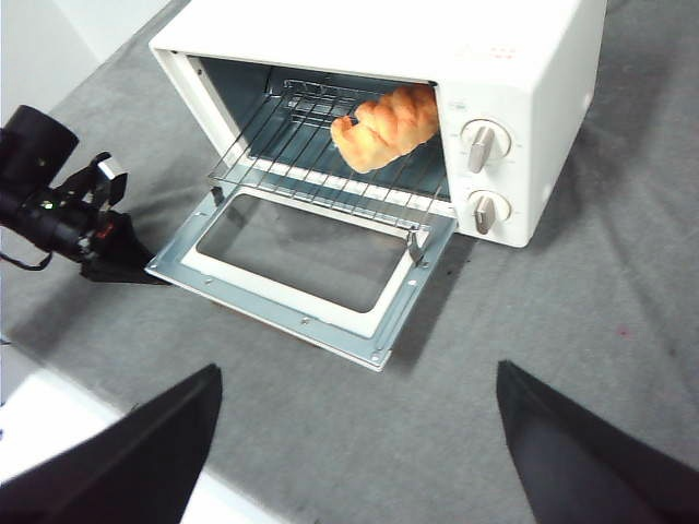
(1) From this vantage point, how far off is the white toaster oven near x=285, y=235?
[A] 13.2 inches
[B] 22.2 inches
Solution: B
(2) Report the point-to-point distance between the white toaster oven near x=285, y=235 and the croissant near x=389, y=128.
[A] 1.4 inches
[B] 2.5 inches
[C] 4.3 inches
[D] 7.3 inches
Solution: D
